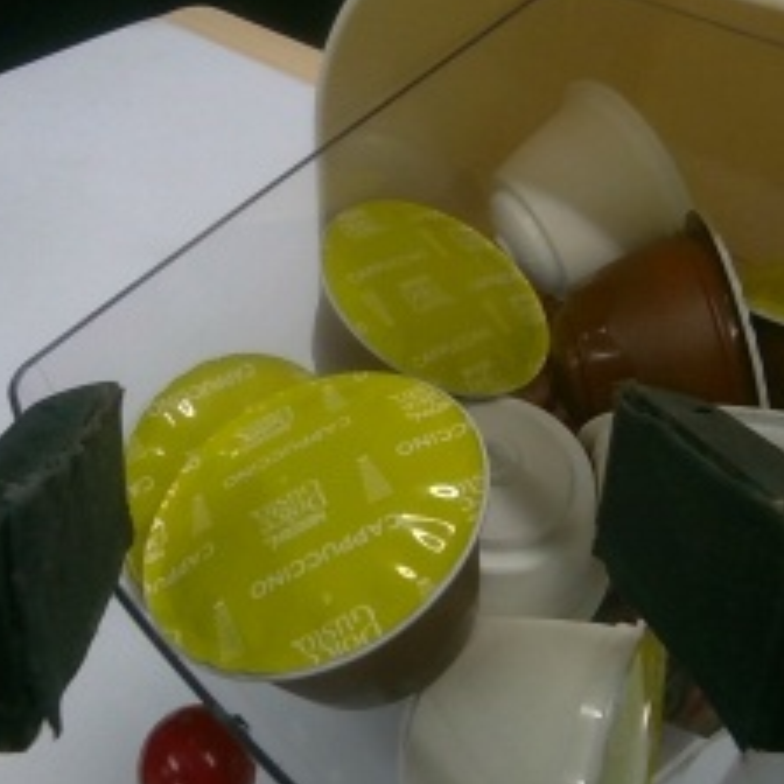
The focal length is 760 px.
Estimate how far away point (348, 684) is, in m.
0.100
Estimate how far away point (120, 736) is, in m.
0.228
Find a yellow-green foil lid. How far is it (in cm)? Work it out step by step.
Location: (320, 512)
Endpoints: (163, 626), (472, 420)
Size in pixels = sqrt((472 - 163)**2 + (626 - 420)**2) = 371 px
Actual size ~ 5.1 cm
Distance = focal length * actual size / size in pixels = 760 * 5.1 / 371 = 10.4 cm
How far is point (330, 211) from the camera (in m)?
0.159
